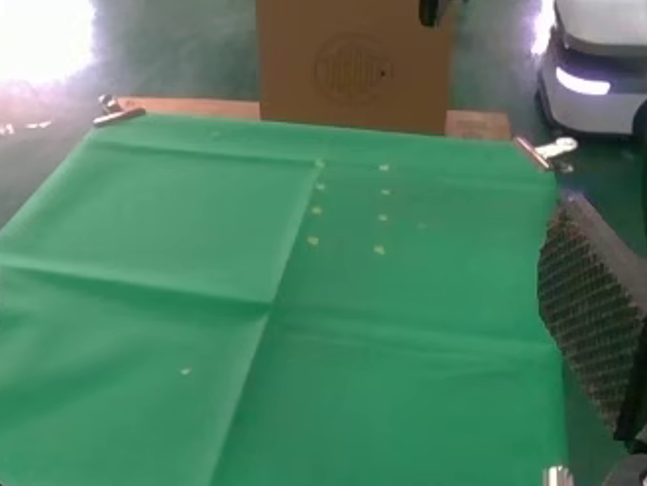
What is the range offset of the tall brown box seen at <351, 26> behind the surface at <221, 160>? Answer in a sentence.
From the camera, the tall brown box seen at <351, 26> is more distant than the surface at <221, 160> by 61.5 cm.
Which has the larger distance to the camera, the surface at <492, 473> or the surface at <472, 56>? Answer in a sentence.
Measured from the camera, the farther of the surface at <492, 473> and the surface at <472, 56> is the surface at <472, 56>.
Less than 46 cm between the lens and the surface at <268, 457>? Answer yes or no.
No.
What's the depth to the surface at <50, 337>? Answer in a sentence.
The camera sees the surface at <50, 337> at a depth of 79.7 cm.
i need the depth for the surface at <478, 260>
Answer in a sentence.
From the lens, the surface at <478, 260> is about 94.0 cm away.
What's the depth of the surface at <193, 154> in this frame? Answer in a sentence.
From the look of it, the surface at <193, 154> is 107.5 cm from the camera.
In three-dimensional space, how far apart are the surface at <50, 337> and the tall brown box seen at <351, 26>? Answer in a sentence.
As the crow flies, the surface at <50, 337> to the tall brown box seen at <351, 26> is 107.2 cm.
